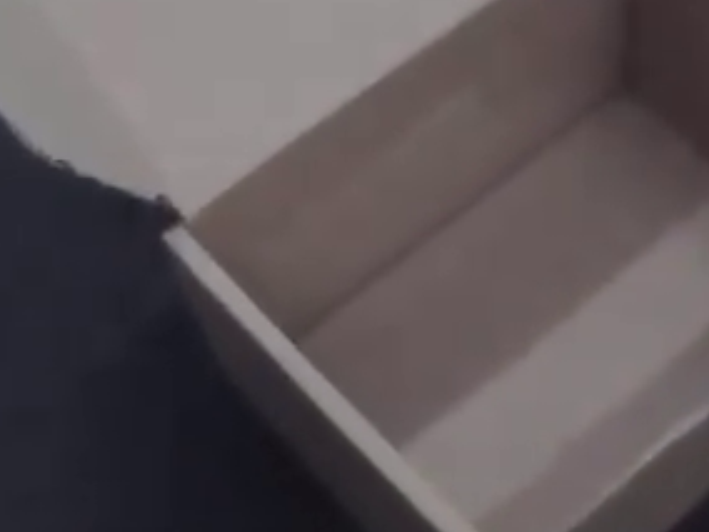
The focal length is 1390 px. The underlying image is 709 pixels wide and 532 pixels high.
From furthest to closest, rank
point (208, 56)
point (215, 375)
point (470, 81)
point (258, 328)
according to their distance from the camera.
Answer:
point (215, 375)
point (470, 81)
point (208, 56)
point (258, 328)

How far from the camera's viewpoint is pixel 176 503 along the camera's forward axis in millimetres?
404

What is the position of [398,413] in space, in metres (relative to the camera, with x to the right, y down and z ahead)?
(0.013, 0.044, 0.407)

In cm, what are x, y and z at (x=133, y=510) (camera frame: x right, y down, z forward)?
(-6.7, 7.4, 40.5)

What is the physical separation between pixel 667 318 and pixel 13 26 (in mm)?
214

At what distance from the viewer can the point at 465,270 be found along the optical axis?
429 millimetres

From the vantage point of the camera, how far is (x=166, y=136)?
34.6 centimetres

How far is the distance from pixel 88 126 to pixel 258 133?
0.052 metres

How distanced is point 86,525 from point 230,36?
154 mm

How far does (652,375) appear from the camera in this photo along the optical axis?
405 millimetres

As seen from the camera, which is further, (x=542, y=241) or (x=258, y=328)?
(x=542, y=241)

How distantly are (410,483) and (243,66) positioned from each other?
12.0 cm

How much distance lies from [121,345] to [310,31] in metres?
0.130

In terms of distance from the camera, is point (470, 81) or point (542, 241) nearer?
point (470, 81)

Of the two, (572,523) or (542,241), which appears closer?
(572,523)

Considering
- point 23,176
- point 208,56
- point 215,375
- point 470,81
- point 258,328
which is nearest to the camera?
point 258,328

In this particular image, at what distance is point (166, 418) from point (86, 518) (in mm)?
40

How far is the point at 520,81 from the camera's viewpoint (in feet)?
1.344

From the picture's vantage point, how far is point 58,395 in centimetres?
42.7

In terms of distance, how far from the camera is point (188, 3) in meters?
0.356

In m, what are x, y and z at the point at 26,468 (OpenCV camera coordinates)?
(-0.102, 0.063, 0.415)

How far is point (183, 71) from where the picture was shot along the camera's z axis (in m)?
0.351

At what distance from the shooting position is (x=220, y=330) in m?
0.366
